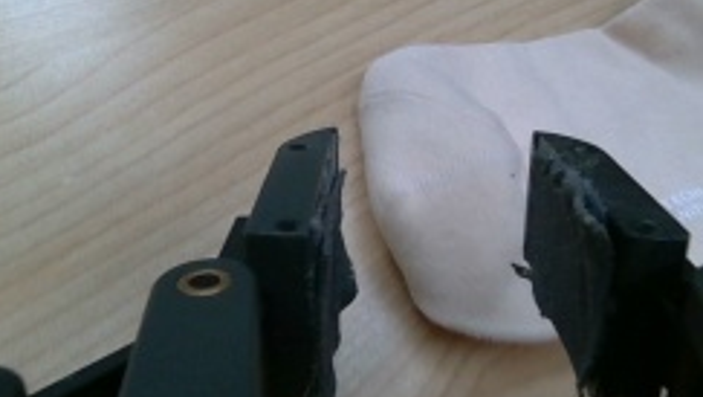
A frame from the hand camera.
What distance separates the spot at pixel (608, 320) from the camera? approx. 7.5 cm
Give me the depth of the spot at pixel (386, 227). approx. 13.1 cm
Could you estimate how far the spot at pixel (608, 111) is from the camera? approx. 16.6 cm
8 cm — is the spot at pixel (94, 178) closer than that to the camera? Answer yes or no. no
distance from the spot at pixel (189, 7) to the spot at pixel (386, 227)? approx. 8.7 cm
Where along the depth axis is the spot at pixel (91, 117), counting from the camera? approx. 14.5 cm
